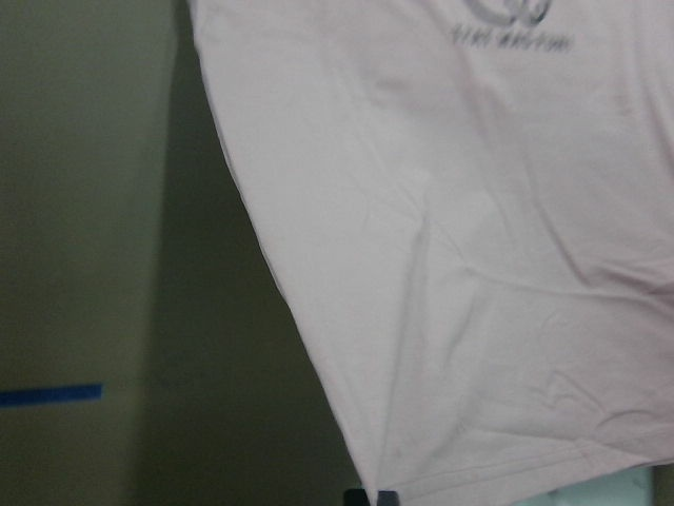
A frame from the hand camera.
1. For this image, determine the depth of pixel (594, 397). Tell me briefly.
Close to 0.366 metres.
2. What's the camera depth reading for pixel (111, 72)? Tell me briefly.
I'd say 0.331 metres.
3. Is pixel (627, 57) nearer to the point the photo was taken from than pixel (205, 318)? (Y/N)
N
4. Looking at this photo, what's the depth of pixel (493, 63)? Tell me briefly.
I'd say 0.390 metres.
5. Taking 0.2 metres as the threshold, is pixel (457, 60) beyond it from the camera? (Y/N)
Y
6. Camera distance of pixel (162, 27)? Tell me briefly.
It's about 0.338 metres away.
7. In three-dimensional space, how far apart are pixel (493, 63) and pixel (111, 72)? Tell me briefly.
Somewhere around 0.285 metres.
